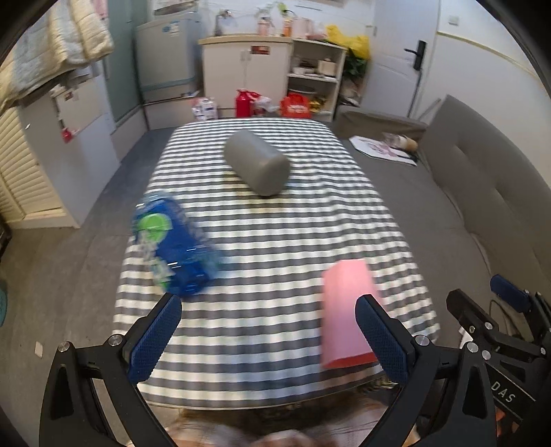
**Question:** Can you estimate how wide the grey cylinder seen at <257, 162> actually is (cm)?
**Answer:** The width of the grey cylinder seen at <257, 162> is 6.6cm.

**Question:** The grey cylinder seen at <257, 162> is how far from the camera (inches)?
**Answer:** The range from the camera to the grey cylinder seen at <257, 162> is 10.7in.

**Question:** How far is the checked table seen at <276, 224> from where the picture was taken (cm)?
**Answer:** Measured from the camera, the checked table seen at <276, 224> is 28.2cm away.

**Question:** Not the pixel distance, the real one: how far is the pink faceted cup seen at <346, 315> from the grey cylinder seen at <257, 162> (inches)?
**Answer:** Measured in 3D, the distance from the pink faceted cup seen at <346, 315> to the grey cylinder seen at <257, 162> is 8.4in.

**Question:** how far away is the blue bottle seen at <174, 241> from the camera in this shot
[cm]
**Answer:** The distance between the lens and the blue bottle seen at <174, 241> is 17.9cm.

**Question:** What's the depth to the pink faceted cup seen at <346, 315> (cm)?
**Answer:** In this image, the depth of the pink faceted cup seen at <346, 315> is roughly 16.0cm.

